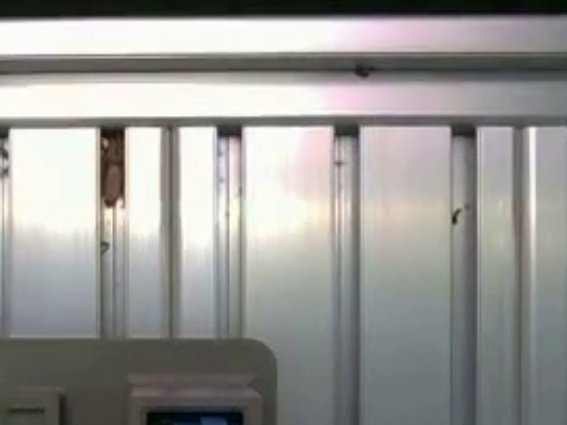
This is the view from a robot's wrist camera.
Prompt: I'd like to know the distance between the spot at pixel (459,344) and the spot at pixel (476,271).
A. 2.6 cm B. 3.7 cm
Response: A.

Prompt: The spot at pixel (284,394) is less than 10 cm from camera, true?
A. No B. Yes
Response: A.

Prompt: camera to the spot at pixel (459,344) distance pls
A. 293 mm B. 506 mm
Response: A.

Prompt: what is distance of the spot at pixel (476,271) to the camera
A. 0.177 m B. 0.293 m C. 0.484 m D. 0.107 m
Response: B.

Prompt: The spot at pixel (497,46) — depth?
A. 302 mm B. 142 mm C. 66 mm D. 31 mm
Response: A.

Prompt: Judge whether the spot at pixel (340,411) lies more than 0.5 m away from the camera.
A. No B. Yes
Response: A.

